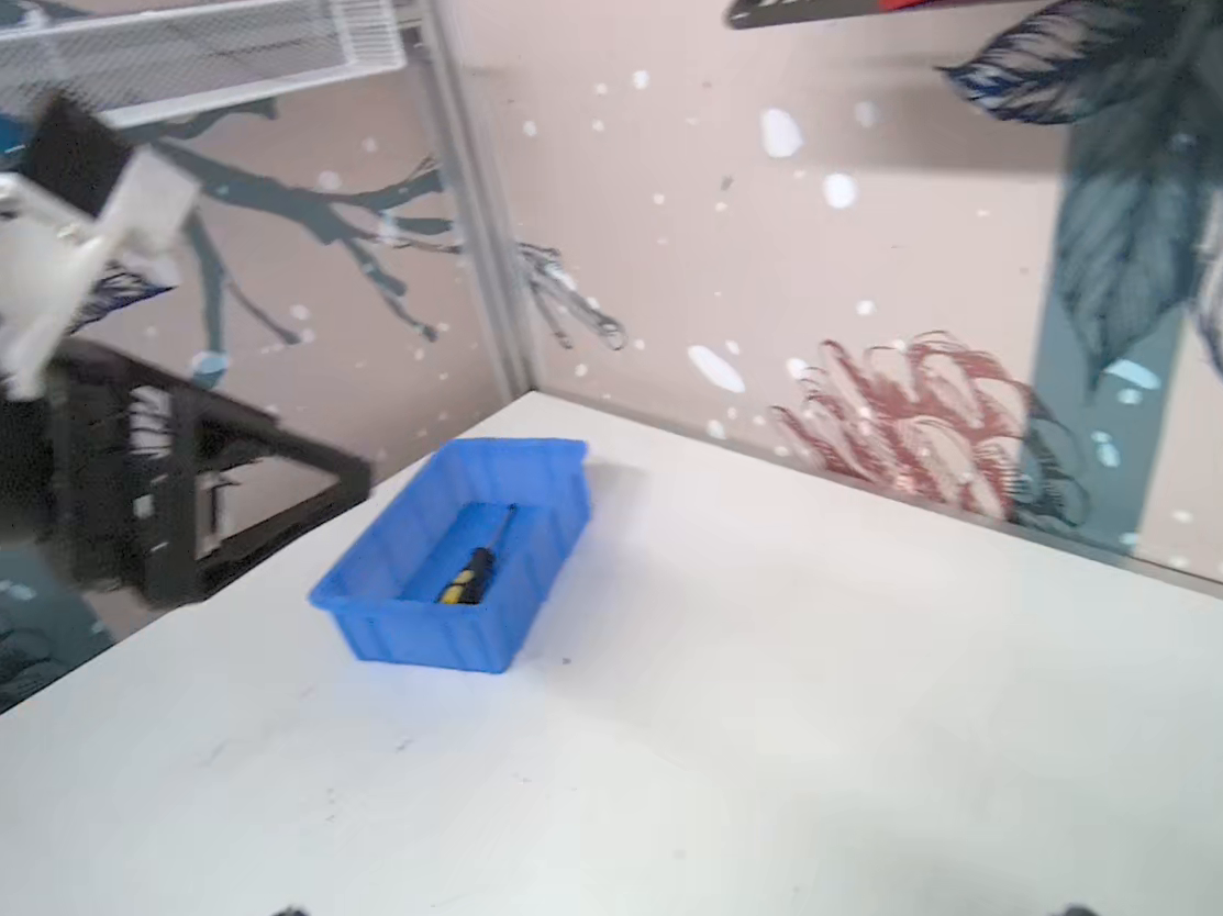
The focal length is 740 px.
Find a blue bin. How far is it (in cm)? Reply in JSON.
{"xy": [469, 462], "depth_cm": 63.1}
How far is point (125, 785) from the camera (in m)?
0.459
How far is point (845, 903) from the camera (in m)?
0.346
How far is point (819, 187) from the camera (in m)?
0.555
